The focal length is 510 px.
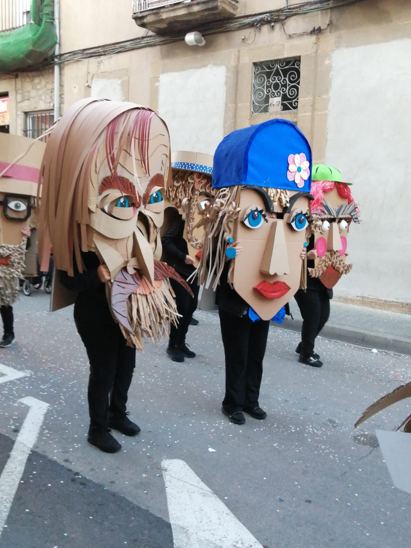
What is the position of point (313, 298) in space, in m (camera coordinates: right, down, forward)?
(1.06, 0.24, 4.97)

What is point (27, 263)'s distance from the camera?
4746 millimetres

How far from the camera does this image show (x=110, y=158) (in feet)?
8.73

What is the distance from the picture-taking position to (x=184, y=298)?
499 centimetres

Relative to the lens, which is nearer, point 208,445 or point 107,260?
point 107,260

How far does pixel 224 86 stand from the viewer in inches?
379

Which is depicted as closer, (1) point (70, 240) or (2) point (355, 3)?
(1) point (70, 240)

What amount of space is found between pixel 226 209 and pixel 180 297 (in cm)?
184

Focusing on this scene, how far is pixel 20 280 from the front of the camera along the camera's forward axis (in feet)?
17.3

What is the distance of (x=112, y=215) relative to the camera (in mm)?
2715

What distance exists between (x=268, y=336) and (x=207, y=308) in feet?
9.23

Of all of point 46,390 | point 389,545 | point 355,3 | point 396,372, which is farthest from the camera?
point 355,3

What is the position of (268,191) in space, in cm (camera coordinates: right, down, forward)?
(42, -55, 336)

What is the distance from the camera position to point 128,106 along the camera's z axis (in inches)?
109

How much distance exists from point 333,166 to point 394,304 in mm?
2455

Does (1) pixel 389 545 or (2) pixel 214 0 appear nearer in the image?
(1) pixel 389 545

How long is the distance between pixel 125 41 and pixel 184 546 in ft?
35.9

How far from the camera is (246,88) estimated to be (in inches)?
369

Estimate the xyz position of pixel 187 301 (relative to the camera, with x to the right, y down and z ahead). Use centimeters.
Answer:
(-17, 28, 502)

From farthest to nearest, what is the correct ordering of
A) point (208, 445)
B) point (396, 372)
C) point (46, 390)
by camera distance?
point (396, 372)
point (46, 390)
point (208, 445)

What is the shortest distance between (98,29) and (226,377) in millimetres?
10452

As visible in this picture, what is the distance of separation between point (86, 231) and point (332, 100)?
22.2 ft

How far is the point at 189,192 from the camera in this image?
4879 millimetres
